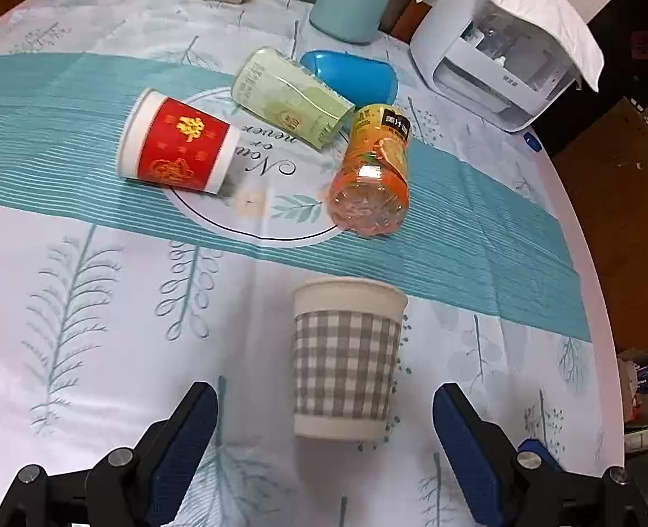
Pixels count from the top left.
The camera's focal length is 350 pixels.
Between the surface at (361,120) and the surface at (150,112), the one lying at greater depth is the surface at (361,120).
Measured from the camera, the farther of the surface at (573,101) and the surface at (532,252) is the surface at (573,101).
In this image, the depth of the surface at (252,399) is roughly 199 millimetres.
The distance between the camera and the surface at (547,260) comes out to 430 millimetres.
